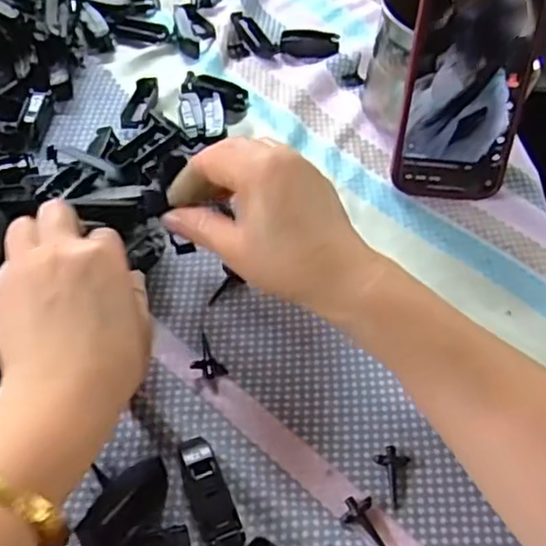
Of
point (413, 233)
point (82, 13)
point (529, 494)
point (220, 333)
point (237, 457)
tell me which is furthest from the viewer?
point (82, 13)

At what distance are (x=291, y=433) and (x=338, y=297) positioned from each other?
0.278 ft

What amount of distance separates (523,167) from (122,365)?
335mm

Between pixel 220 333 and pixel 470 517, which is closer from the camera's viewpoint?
pixel 470 517

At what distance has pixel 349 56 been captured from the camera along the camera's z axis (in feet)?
1.80

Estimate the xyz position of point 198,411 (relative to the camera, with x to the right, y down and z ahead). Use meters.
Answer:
(-0.039, 0.073, 0.358)

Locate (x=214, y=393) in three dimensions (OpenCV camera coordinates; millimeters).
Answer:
(-31, 65, 366)

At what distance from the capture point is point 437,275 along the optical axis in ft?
1.40

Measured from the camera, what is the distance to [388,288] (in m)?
0.32

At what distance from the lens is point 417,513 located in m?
0.34

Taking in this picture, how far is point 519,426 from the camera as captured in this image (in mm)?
306

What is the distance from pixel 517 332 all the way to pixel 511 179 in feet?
0.43

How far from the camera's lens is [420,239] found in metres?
0.44

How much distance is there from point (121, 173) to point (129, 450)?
0.17 meters

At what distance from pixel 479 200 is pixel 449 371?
0.643ft

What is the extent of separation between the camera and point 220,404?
1.188 ft

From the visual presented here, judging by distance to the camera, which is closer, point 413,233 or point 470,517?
point 470,517

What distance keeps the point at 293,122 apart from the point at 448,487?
280 millimetres

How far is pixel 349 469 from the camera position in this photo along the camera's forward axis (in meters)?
0.35

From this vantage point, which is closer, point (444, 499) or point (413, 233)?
point (444, 499)

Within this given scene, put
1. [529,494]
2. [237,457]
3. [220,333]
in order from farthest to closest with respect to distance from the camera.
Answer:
[220,333], [237,457], [529,494]

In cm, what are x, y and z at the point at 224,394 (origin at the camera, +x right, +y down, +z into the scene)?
(-2.6, 6.5, 36.6)

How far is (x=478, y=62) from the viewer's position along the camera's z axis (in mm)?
428
